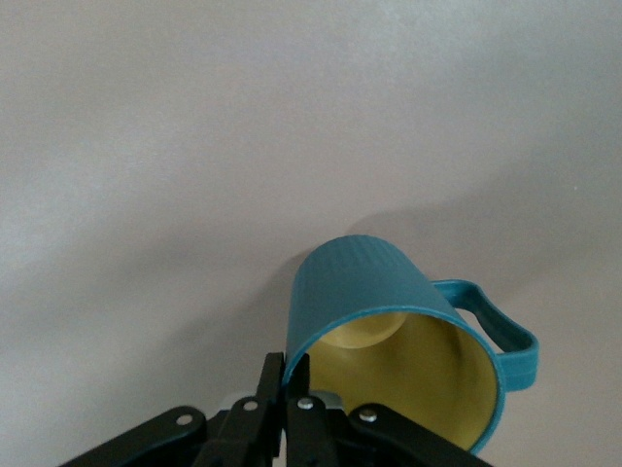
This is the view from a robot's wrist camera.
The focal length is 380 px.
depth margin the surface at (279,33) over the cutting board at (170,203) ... Not in view.
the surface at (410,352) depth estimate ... 20.6 cm.
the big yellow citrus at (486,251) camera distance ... Not in frame.
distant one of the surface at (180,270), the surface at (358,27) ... The surface at (180,270).
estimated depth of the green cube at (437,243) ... Not in the image.
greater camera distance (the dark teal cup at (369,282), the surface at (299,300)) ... The surface at (299,300).
